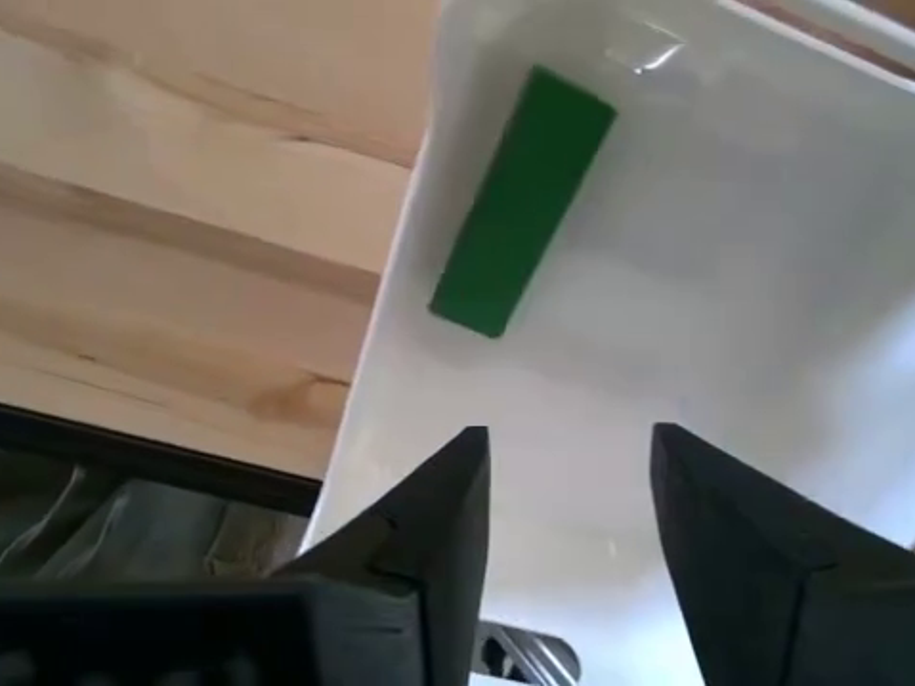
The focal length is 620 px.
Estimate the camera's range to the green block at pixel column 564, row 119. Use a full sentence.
Judging by eye, the green block at pixel column 564, row 119 is 16.6 centimeters from the camera.
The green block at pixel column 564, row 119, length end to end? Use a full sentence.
Judging from the image, the green block at pixel column 564, row 119 is about 7.6 centimeters long.
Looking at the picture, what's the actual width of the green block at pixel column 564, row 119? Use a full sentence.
The physical width of the green block at pixel column 564, row 119 comes out to 2.4 centimeters.
